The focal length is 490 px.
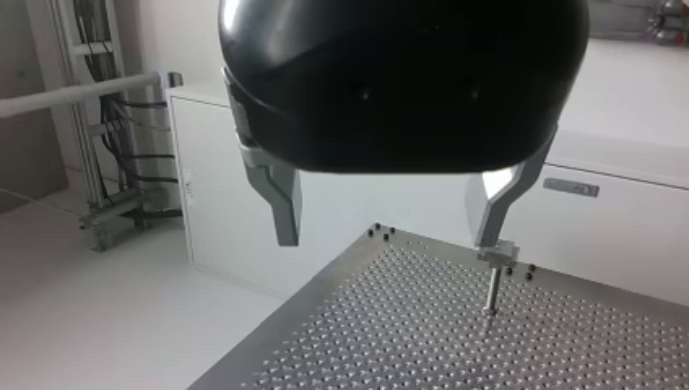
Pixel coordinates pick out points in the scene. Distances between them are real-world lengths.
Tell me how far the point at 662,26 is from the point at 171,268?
1800mm

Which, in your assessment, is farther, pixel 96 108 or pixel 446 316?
pixel 96 108

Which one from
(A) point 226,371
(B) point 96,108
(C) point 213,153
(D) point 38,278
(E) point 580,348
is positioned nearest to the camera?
(A) point 226,371

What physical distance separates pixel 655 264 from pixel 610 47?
0.543m

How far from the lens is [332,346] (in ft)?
1.981

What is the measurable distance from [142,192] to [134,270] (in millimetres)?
417

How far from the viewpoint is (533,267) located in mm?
792

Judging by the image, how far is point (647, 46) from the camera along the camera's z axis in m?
1.201

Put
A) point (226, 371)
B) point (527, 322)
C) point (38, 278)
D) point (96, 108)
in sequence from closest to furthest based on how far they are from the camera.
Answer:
point (226, 371)
point (527, 322)
point (38, 278)
point (96, 108)

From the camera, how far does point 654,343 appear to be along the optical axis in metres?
0.633

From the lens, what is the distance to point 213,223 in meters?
1.828

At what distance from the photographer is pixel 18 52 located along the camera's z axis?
2.341 m

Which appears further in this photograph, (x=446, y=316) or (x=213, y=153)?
(x=213, y=153)

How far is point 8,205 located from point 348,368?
2544 millimetres

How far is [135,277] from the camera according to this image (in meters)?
1.931

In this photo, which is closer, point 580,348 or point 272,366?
point 272,366

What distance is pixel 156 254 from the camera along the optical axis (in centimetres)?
208.6

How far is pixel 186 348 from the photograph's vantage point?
62.04 inches

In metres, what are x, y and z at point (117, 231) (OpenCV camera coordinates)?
(-1.036, 0.095, 2.212)

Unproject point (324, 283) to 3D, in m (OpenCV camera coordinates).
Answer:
(-0.038, 0.108, 0.728)

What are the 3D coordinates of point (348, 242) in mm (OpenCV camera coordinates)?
(-5, 102, 1546)

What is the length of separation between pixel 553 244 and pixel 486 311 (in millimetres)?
644

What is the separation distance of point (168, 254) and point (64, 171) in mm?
1057
